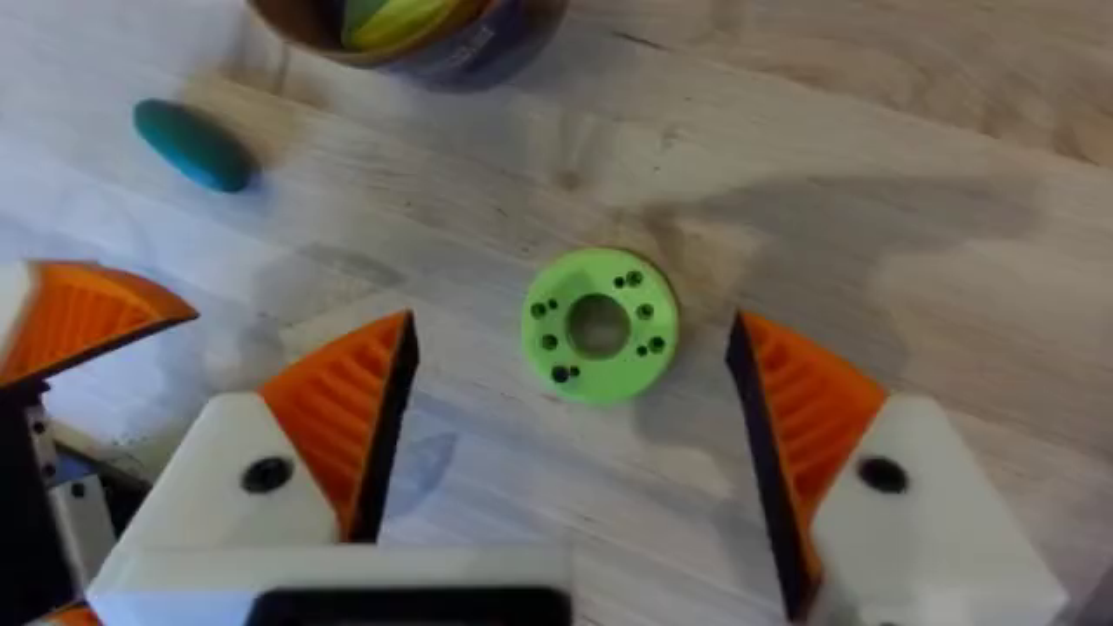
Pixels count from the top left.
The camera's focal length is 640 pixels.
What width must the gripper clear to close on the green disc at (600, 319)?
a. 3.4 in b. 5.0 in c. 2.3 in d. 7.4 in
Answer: a
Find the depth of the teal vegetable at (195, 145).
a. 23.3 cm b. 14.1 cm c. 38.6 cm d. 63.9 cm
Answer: c
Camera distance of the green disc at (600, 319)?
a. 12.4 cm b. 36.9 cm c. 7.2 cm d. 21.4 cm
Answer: b
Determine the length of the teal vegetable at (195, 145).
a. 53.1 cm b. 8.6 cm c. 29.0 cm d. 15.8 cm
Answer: b
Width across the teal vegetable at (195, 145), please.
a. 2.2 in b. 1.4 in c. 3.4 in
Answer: b
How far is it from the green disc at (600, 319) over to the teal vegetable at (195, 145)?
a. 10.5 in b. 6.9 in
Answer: a
